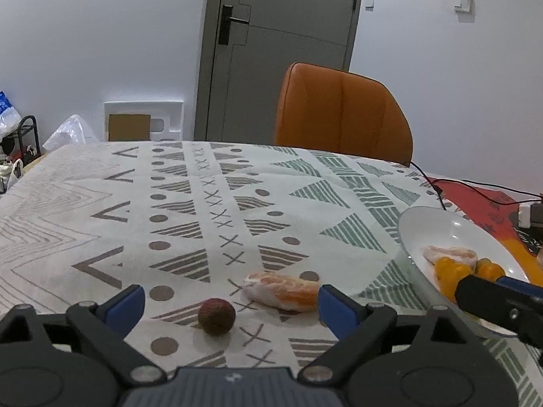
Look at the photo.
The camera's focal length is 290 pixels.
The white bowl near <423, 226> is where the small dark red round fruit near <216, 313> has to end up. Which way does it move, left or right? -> right
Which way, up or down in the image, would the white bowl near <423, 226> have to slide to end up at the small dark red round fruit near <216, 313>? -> down
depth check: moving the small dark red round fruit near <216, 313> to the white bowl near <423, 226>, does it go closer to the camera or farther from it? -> farther
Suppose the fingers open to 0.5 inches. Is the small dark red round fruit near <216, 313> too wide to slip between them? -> Yep.
